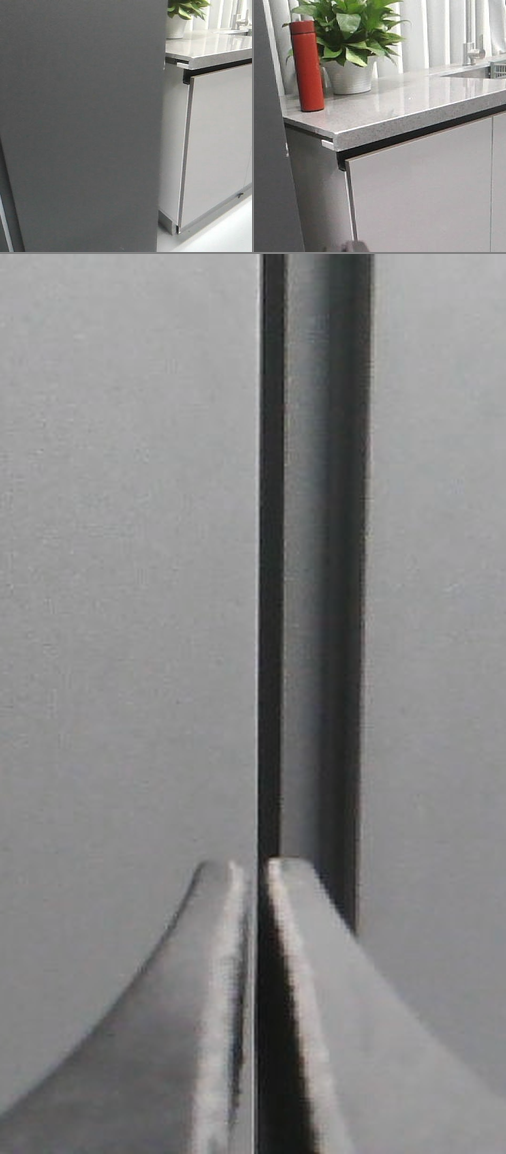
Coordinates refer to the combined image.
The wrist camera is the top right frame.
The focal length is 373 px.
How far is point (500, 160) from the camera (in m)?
1.138
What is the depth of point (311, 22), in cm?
95.9
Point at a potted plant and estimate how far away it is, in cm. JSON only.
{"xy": [346, 35], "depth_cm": 109.3}
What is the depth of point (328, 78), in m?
1.322
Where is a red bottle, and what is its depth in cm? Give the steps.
Location: (307, 66)
Endpoints: (301, 20), (313, 111)
Size in pixels = sqrt((313 - 301)^2 + (111 - 20)^2) = 92 px
True size ≈ 23.2 cm
Depth = focal length * true size / size in pixels = 373 * 23.2 / 92 = 94.1 cm
